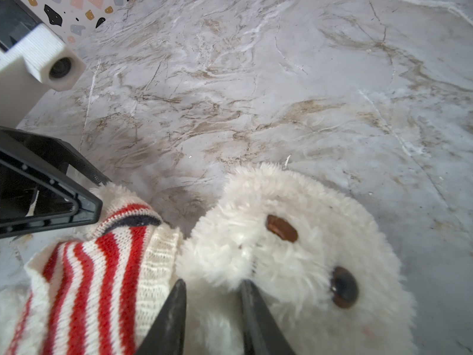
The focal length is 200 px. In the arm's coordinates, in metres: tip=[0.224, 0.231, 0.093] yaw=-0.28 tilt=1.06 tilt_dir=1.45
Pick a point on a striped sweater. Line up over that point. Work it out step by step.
Striped sweater: pixel (103, 281)
Where the gripper would land: (211, 289)
Error right in the image ≈ -0.066 m
Error up in the image ≈ 0.006 m
Image right, in the arm's axes = (cos(yaw), sin(yaw)) = (cos(-0.28), sin(-0.28)) = (0.961, -0.276)
Image up, in the arm's axes = (-sin(yaw), cos(yaw)) = (0.276, 0.961)
Move = error right · image right + error up · image up = -0.066 · (0.961, -0.276) + 0.006 · (0.276, 0.961) = (-0.062, 0.024) m
Goal = tip + move = (0.224, 0.231) + (-0.062, 0.024) = (0.162, 0.255) m
Distance to move = √((-0.062)² + 0.024²) = 0.066 m
Already lined up (within 0.02 m)? 0.066 ≥ 0.02, so no
